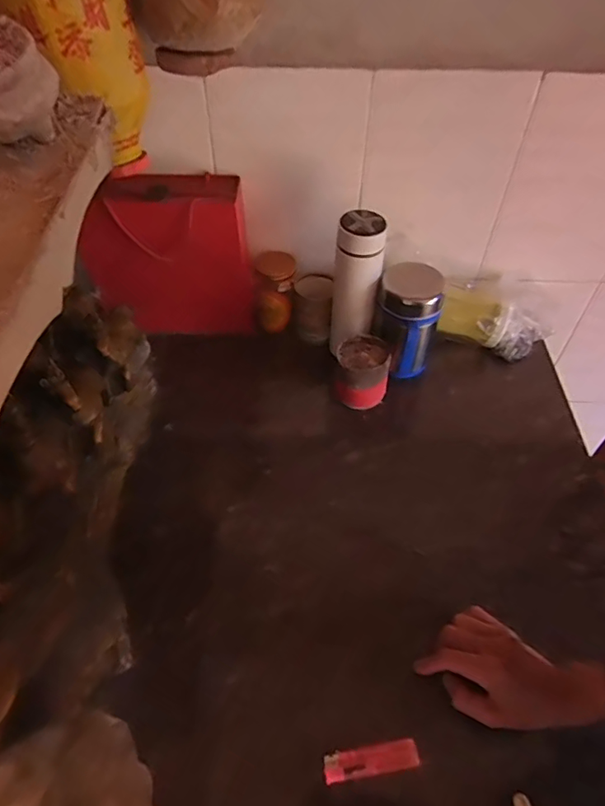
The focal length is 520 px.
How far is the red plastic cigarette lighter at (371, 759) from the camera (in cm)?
49.2
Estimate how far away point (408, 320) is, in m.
0.727
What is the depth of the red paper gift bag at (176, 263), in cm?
76.0
